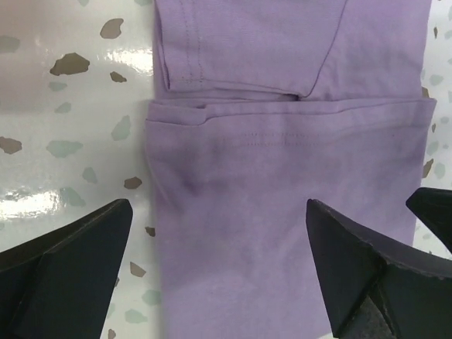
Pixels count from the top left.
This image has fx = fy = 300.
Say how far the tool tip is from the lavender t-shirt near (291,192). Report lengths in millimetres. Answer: Roughly 95 mm.
